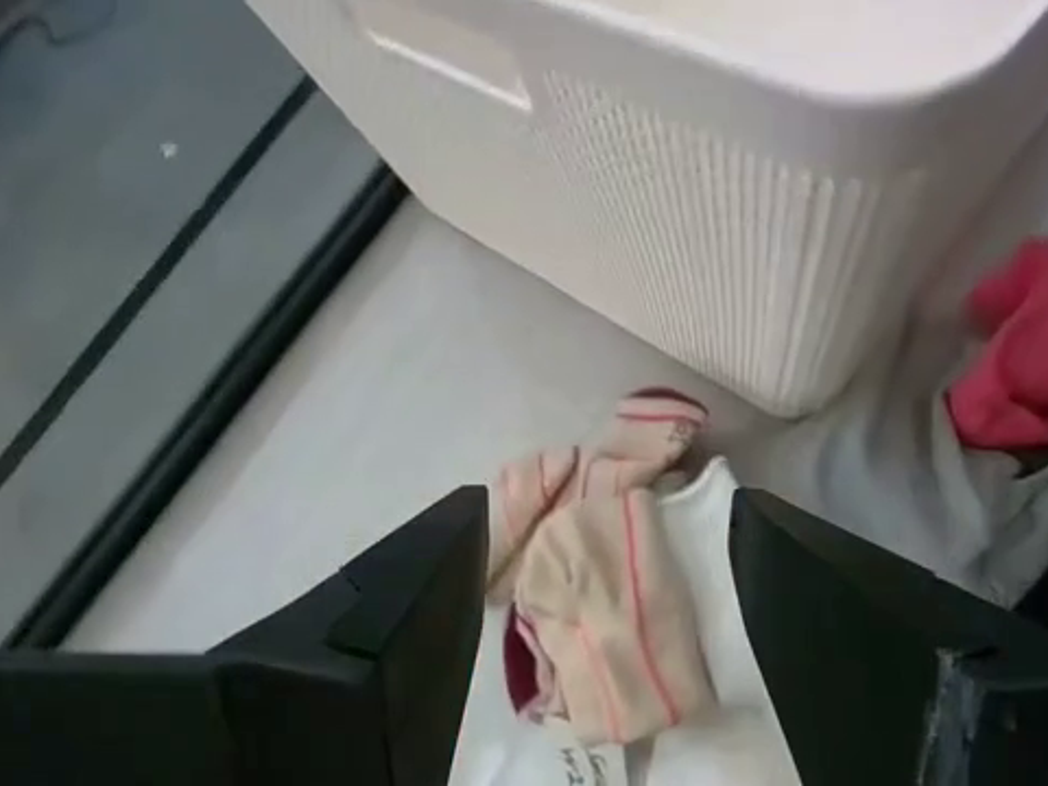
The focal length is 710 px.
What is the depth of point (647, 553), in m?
0.261
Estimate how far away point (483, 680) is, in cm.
31.5
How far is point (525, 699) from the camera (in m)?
0.292
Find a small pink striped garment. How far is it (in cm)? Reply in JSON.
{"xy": [603, 662], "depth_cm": 24.9}
